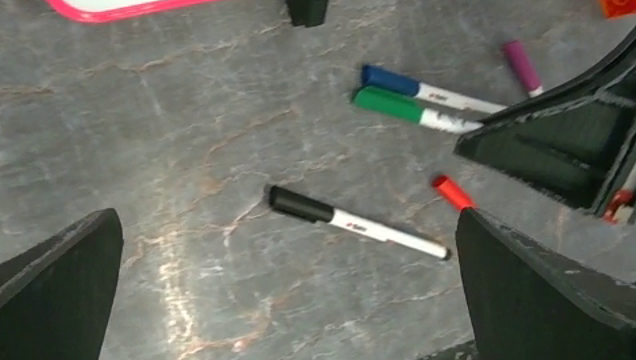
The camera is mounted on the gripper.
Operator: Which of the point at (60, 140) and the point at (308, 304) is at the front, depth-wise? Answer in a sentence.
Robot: Between the point at (60, 140) and the point at (308, 304), the one more in the foreground is the point at (60, 140).
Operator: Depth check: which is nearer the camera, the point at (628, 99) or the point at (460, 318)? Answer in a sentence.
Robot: Between the point at (628, 99) and the point at (460, 318), the lens is nearest to the point at (628, 99).
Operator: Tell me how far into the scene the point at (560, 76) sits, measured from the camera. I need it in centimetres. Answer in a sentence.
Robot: The estimated depth of the point at (560, 76) from the camera is 46.0 cm.
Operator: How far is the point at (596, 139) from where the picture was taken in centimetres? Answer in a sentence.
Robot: The z-distance from the camera to the point at (596, 139) is 30.1 cm.
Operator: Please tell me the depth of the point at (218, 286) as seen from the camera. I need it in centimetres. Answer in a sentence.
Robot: The point at (218, 286) appears at a camera distance of 32.1 cm.
